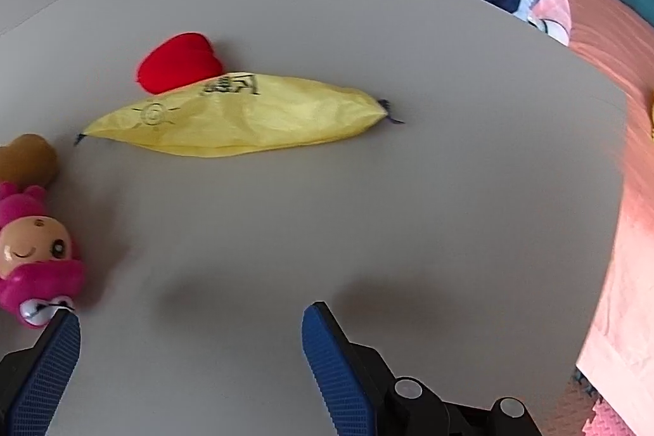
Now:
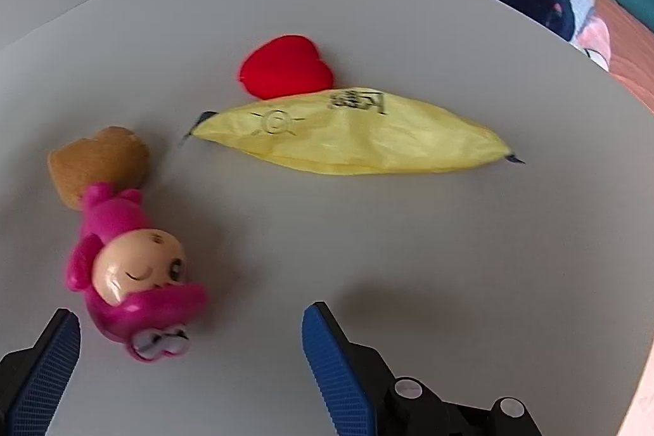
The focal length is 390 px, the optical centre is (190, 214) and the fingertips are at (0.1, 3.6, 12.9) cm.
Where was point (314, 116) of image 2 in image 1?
[188, 104]
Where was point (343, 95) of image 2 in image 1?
[216, 81]
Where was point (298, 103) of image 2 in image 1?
[175, 94]
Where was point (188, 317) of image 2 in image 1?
[70, 290]
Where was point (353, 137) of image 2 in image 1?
[228, 120]
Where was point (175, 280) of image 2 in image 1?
[57, 257]
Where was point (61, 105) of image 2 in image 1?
out of view
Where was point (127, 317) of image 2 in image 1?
[11, 288]
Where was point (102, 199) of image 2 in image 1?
[6, 195]
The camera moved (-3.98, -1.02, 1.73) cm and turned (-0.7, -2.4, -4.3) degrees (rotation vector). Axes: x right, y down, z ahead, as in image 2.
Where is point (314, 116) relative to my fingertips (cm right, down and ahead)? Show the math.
Match in image 1: (188, 104)
Lens distortion: small
Without the rotation = (188, 104) rotated by (0.7, 2.4, 4.3) degrees = (213, 99)
Disparity in x = 213 - 314 = -101 px
Pixels from centre = 213 - 190 = 23 px
Depth = (focal length * move right - pixels from centre * move ahead) / disparity = (390 * (-3.98) - 23 * 1.73) / (-101) = (-1552.2 - 39.79) / (-101) = -1591.99 / (-101) = 15.8 cm
Right of the camera ≈ 5.3 cm
Down from the camera ≈ -4.2 cm
From the fingertips = (right, down, depth) - fingertips = (5.3, -4.2, 15.8) - (0.1, 3.6, 12.9) = (5.2, -7.8, 2.9) cm
Would the fingertips close on that exact spot? no
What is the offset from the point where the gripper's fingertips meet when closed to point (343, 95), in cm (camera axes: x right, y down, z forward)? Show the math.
Match in image 1: (216, 81)
Lens distortion: too large to triangulate
Depth ≈ 14.6 cm
Right of the camera ≈ 6.3 cm
Down from the camera ≈ -4.9 cm
From the fingertips = (right, down, depth) - fingertips = (6.3, -4.9, 14.6) - (0.1, 3.6, 12.9) = (6.2, -8.5, 1.7) cm
Would the fingertips close on that exact spot? no
